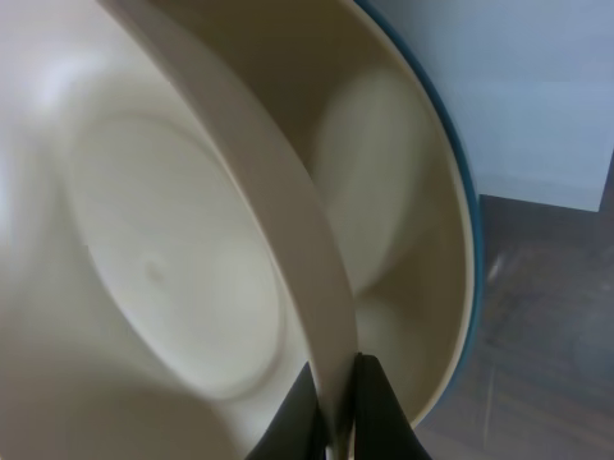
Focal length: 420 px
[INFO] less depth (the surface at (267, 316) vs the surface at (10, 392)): The surface at (267, 316)
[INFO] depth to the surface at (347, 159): 17cm
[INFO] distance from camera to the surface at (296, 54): 17cm
